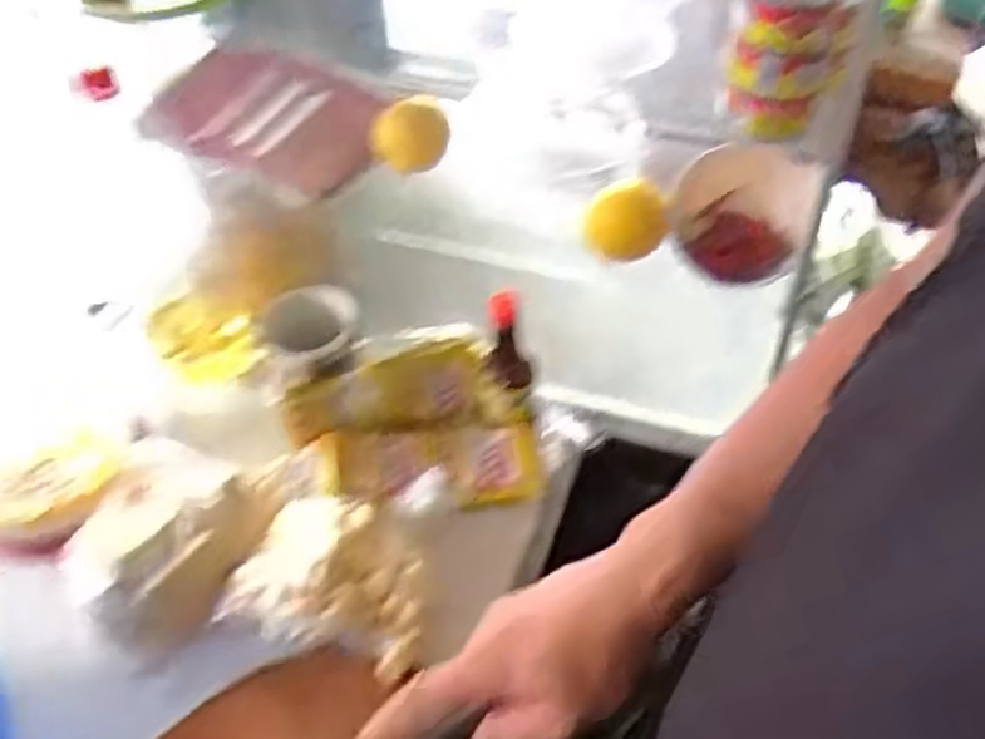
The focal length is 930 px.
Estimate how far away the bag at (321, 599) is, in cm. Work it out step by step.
Edges: (229, 578), (420, 650)
Actual size ≈ 14.8 cm
Apparent size = √((420 - 229)² + (650 - 578)²) = 204 px
Distance from the camera = focal length · actual size / apparent size = 930 · 14.8 / 204 = 67.5 cm
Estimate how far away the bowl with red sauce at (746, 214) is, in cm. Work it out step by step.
Edges: (669, 210), (815, 210)
Actual size ≈ 11.7 cm
Apparent size = 815 - 669 = 146 px
Distance from the camera = focal length · actual size / apparent size = 930 · 11.7 / 146 = 74.5 cm
